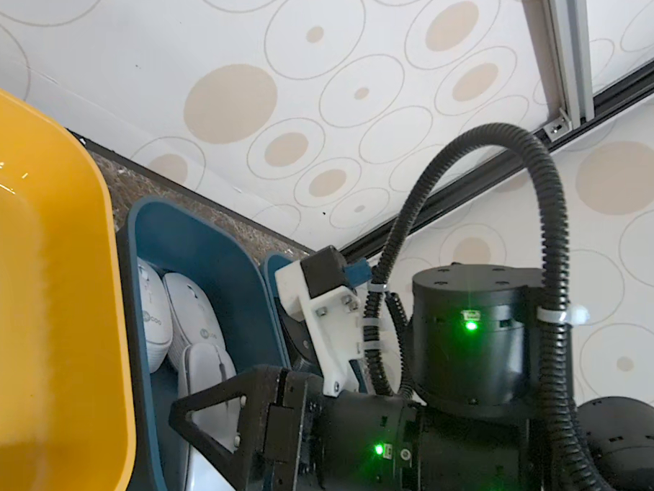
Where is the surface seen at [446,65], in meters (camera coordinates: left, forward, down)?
(-0.136, 0.598, -0.196)

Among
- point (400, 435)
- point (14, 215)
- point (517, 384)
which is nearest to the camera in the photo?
point (517, 384)

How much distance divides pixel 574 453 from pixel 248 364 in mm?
288

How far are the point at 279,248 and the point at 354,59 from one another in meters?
0.271

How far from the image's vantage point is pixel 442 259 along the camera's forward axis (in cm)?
84.7

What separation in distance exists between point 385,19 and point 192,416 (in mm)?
407

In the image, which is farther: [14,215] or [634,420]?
[14,215]

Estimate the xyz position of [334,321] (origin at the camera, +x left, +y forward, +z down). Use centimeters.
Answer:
(-0.3, 30.5, 4.5)

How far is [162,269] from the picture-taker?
42.7cm

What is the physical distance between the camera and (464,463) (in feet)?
0.773

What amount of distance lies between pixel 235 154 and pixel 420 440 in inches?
16.80

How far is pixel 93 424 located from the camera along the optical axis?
0.255 metres

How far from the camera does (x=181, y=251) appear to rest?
1.396ft

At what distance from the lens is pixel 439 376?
0.231m

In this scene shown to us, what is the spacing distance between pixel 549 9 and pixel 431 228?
376 mm

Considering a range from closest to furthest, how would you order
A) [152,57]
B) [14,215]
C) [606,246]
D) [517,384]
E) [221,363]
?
[517,384] < [14,215] < [221,363] < [152,57] < [606,246]

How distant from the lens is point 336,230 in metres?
0.847

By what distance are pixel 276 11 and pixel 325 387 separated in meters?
0.331

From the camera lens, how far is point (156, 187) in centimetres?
50.2

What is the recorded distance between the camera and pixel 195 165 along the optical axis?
0.576 metres

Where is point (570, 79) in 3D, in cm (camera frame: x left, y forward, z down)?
(-30.2, 65.8, -19.3)

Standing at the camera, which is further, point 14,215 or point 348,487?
point 14,215

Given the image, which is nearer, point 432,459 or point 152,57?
point 432,459
